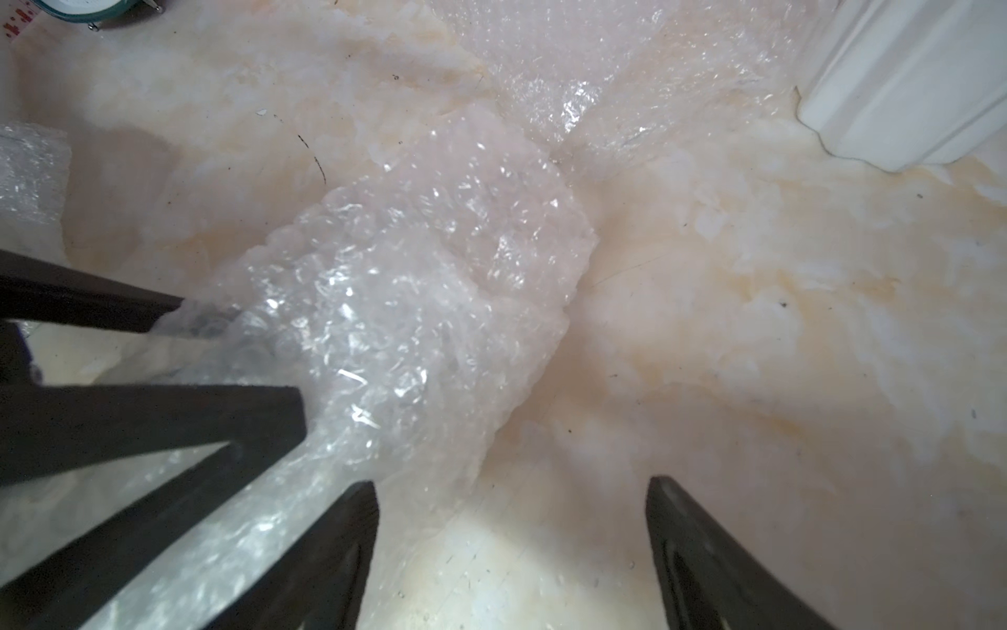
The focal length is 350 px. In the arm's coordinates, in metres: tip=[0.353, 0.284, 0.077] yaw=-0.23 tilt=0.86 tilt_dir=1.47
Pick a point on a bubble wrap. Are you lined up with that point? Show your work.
Bubble wrap: at (404, 298)
Where the gripper would land if lowered vertically: (529, 493)
Offset right in the image: about -0.029 m
Offset up in the image: about 0.054 m
Image right, in the arm's axes = (cos(yaw), sin(yaw)) = (cos(-0.23), sin(-0.23)) = (0.974, -0.228)
Image up, in the arm's axes = (-sin(yaw), cos(yaw)) = (0.228, 0.974)
Move = offset right * image right + offset up * image up = -0.029 * (0.974, -0.228) + 0.054 * (0.228, 0.974) = (-0.016, 0.059) m
Goal = tip + move = (0.353, 0.284) + (-0.016, 0.059) = (0.337, 0.343) m
Distance to move = sqrt((-0.016)^2 + 0.059^2) = 0.061 m
Lined up (within 0.02 m)? 0.061 >= 0.02, so no
